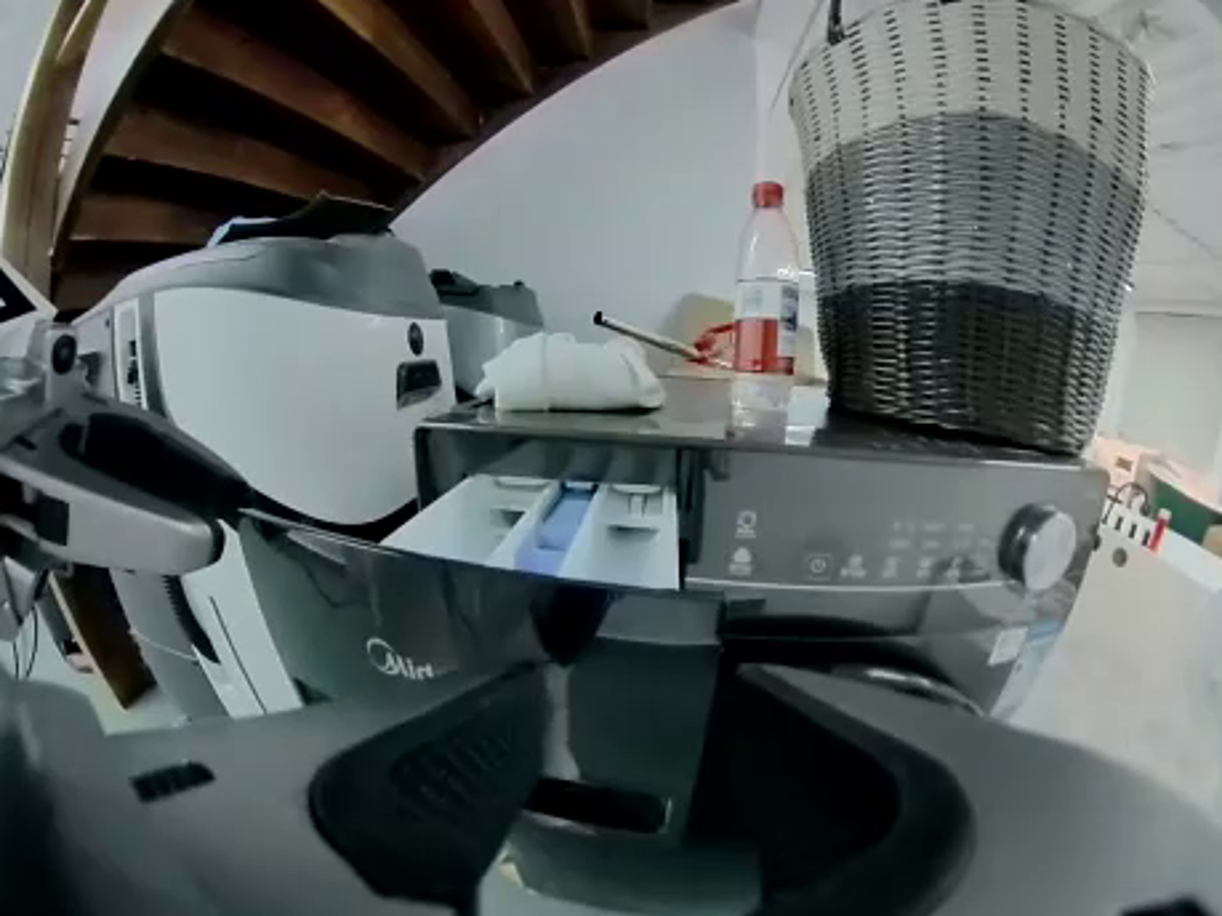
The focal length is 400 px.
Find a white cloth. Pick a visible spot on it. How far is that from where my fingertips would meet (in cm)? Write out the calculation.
Where the fingertips would meet: pixel (602, 663), depth ≈ 10.7 cm
White cloth: pixel (565, 368), depth ≈ 30.8 cm
Forward = object depth - fingertip depth = 30.8 - 10.7 = 20.1 cm
Right of the fingertips ≈ -4.1 cm
Down from the fingertips ≈ -13.7 cm
Straight-line distance = √(forward² + right² + down²) = √(20.1² + (-4.1)² + (-13.7)²) = 24.7 cm
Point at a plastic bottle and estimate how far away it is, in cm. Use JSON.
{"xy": [765, 304], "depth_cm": 35.0}
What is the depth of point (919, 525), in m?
0.236
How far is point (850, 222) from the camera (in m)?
0.337
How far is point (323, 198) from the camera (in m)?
0.427
